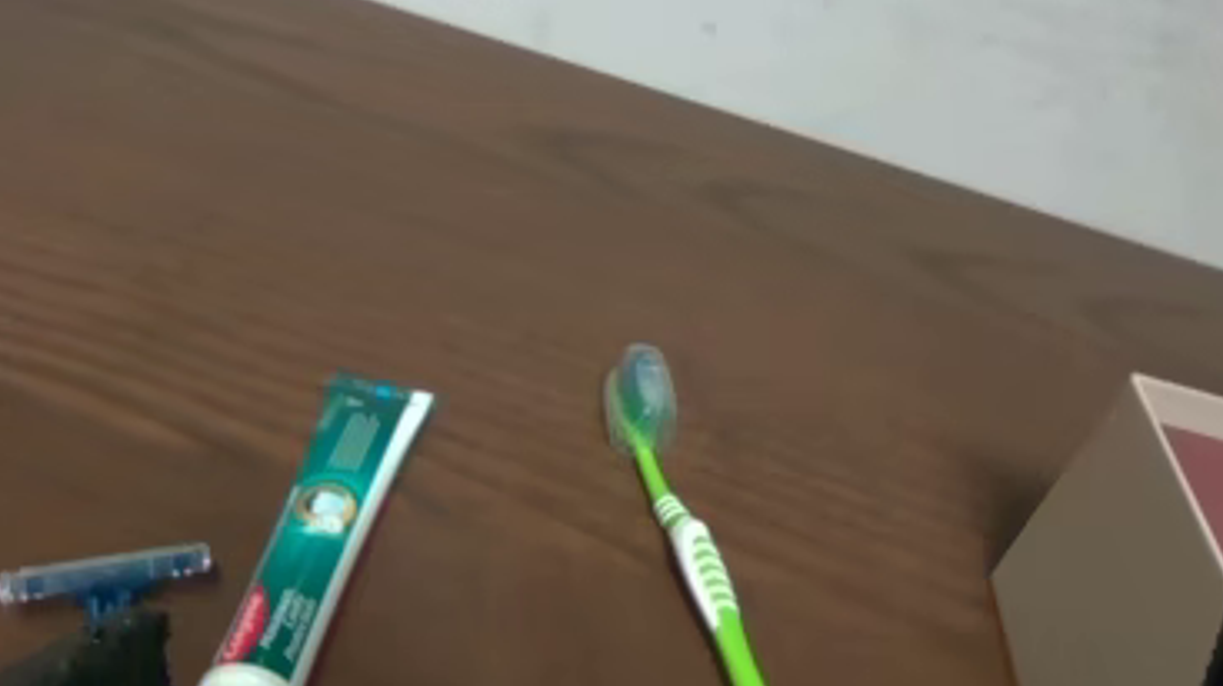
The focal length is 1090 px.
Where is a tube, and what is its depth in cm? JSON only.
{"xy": [371, 421], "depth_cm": 32.5}
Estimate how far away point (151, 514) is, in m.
0.287
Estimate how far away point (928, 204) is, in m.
0.603
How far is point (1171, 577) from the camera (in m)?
0.279
